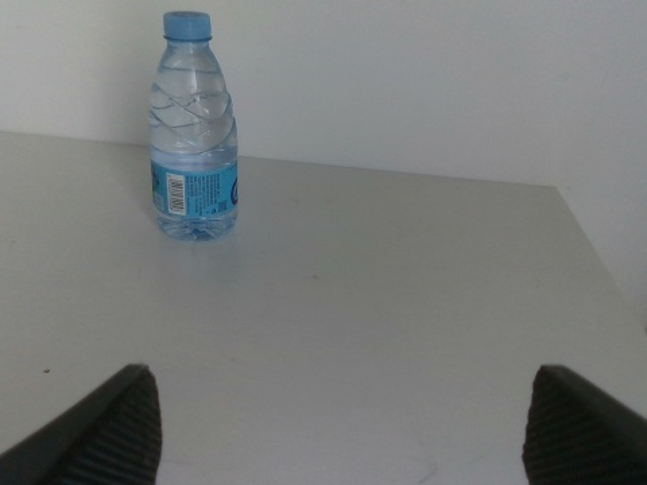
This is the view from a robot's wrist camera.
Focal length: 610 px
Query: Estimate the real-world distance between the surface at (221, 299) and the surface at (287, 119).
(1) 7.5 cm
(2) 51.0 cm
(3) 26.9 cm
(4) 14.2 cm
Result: 3
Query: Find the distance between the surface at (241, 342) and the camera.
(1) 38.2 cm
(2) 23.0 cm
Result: 1
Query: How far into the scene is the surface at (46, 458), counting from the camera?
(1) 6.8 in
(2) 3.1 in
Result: 2
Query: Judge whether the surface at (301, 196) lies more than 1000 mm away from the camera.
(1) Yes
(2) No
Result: 2
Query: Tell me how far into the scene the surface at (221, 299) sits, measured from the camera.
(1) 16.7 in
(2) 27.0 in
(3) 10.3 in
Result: 1
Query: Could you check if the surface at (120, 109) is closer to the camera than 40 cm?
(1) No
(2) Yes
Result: 1
